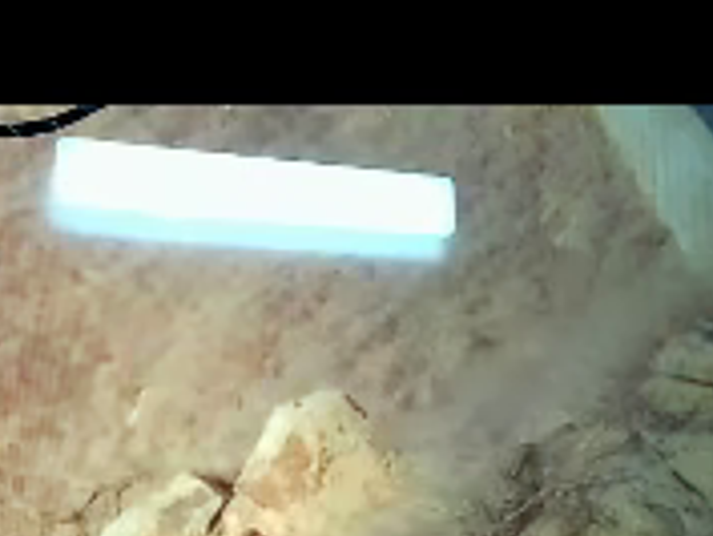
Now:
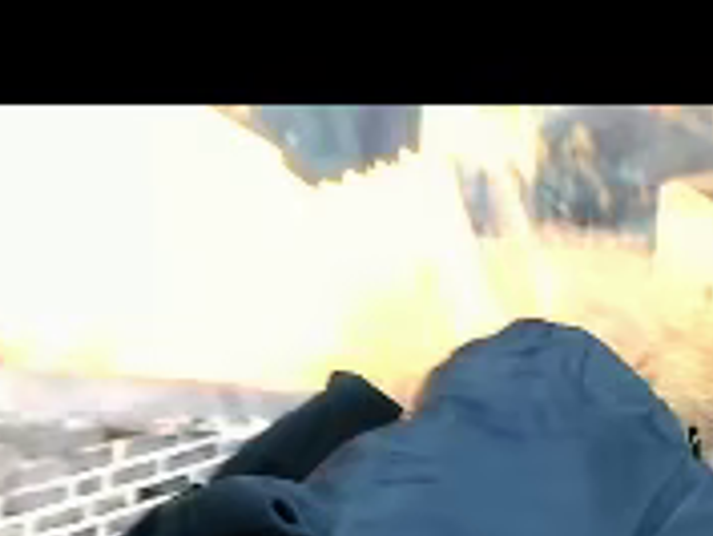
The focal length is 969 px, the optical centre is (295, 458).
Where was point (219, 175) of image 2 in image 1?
out of view
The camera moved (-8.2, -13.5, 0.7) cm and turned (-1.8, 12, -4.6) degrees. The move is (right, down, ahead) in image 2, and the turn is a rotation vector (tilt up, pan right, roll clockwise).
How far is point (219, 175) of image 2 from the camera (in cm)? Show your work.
Same point in image 1: out of view, so can't triangulate
Depth ≈ 37.8 cm
